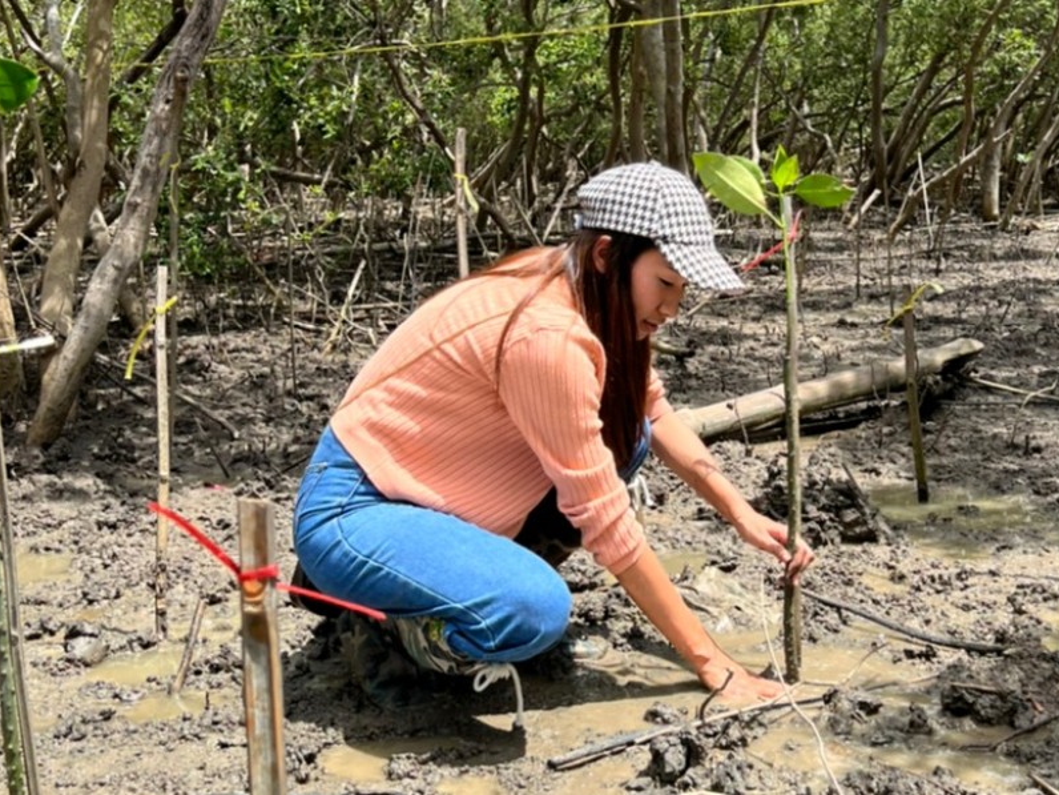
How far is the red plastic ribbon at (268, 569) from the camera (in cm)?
148.7
